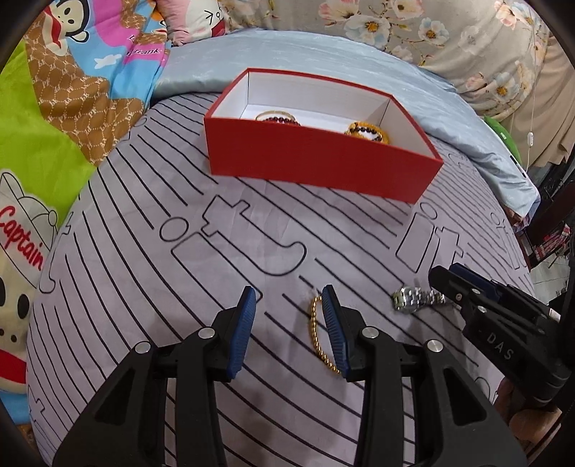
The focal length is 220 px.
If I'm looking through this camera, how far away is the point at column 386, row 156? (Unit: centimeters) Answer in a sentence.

The camera sees the point at column 386, row 156 at a depth of 17.3 cm.

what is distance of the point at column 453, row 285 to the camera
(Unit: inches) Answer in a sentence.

From the viewpoint of this photo, the point at column 453, row 285 is 4.9 in away.

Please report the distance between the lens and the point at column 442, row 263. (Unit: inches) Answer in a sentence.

Relative to the camera, the point at column 442, row 263 sits at a depth of 7.2 in.

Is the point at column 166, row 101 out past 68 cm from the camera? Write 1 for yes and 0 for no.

0

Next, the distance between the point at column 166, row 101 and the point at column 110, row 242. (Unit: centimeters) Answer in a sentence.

A string stretched from the point at column 166, row 101 to the point at column 110, row 242 would measure 28.6 cm.

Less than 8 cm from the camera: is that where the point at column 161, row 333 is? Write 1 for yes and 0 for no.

0

